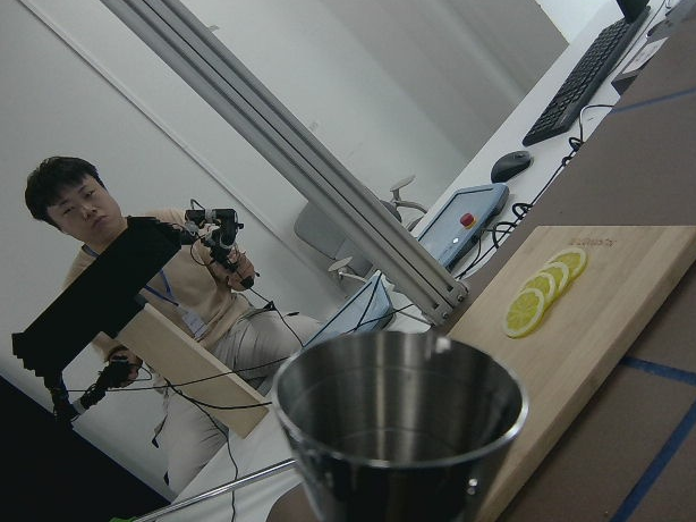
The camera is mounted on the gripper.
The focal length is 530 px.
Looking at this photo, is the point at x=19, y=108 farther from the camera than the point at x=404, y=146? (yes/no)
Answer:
no
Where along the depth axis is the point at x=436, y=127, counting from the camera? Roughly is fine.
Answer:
The point at x=436, y=127 sits about 2.9 meters away.
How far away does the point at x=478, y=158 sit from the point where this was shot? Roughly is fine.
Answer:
Depth: 1.5 meters.
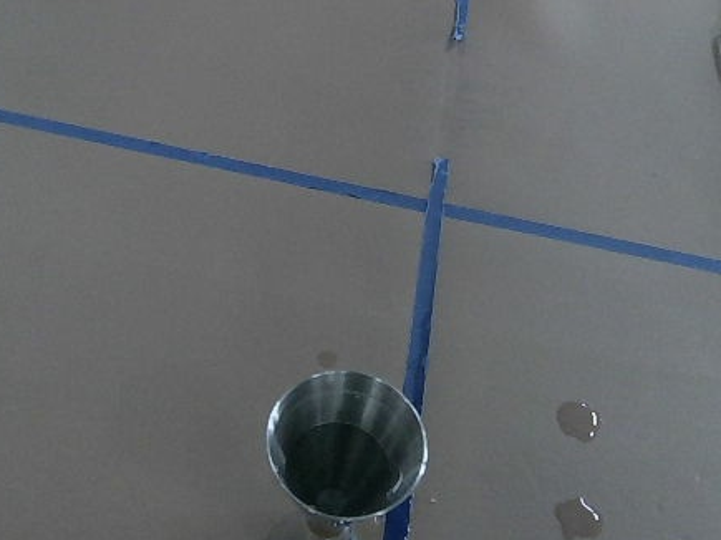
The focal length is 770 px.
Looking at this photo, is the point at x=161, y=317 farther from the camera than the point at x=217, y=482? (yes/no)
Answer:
yes
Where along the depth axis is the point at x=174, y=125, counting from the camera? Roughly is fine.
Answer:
The point at x=174, y=125 sits about 0.5 meters away.
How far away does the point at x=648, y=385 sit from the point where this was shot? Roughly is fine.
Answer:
Depth: 0.4 meters.
